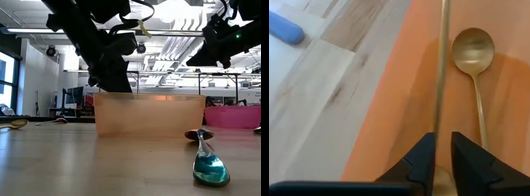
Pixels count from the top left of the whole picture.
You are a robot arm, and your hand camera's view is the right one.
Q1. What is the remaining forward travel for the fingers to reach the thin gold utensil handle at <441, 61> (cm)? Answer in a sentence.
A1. The fingertips would draw level with the thin gold utensil handle at <441, 61> after a forward move of 8.8 cm.

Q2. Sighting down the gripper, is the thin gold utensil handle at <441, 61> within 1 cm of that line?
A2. Nope

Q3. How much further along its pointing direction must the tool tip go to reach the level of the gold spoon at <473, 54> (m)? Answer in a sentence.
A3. In the gripper's forward direction, the gap from the tips to the gold spoon at <473, 54> measures 0.083 m.

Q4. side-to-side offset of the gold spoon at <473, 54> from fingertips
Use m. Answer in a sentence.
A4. To line the gripper up with the gold spoon at <473, 54>, it needs to move 0.030 m right.

